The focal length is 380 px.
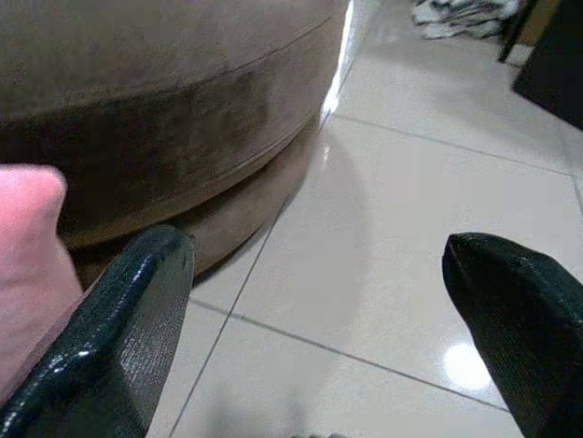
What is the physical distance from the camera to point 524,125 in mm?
919

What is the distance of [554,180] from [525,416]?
0.898 meters

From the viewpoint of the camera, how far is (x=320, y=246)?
642 millimetres

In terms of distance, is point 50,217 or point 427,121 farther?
point 427,121

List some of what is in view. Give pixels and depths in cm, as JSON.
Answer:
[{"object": "pillow", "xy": [23, 266], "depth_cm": 22.4}]

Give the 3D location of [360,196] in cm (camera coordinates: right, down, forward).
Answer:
(13.3, -4.3, 72.8)

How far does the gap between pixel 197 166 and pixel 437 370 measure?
1.364 ft

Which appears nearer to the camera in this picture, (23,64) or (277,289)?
(23,64)

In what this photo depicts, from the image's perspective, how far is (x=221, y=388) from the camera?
477 millimetres

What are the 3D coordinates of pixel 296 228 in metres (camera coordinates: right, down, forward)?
(0.008, 0.016, 0.662)

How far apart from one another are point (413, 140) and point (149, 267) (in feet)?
2.804

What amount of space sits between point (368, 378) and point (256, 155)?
0.325 m

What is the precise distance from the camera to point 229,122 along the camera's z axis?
36.6 centimetres

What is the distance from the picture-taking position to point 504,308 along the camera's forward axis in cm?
7.6

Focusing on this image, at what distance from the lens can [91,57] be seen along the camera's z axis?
26.7cm

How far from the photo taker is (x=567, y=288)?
6.6 centimetres

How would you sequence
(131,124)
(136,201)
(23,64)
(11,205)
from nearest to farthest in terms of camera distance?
(11,205) → (23,64) → (131,124) → (136,201)

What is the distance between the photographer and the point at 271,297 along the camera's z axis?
571 millimetres
